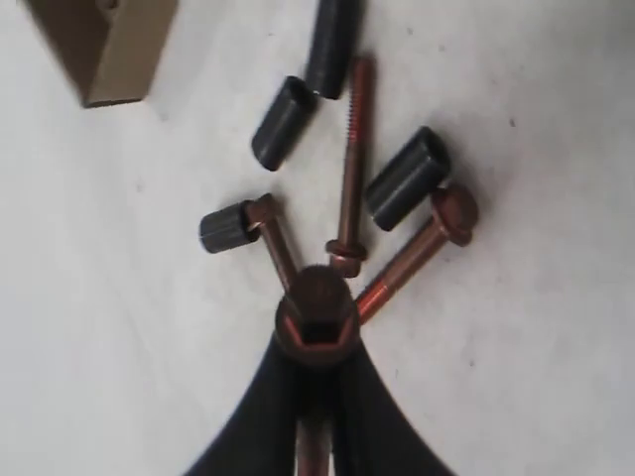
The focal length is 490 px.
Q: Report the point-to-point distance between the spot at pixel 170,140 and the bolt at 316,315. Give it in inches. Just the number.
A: 8.0
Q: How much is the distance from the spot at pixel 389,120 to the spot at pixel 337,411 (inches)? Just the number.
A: 5.0
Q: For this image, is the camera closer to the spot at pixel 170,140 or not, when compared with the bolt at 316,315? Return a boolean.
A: false
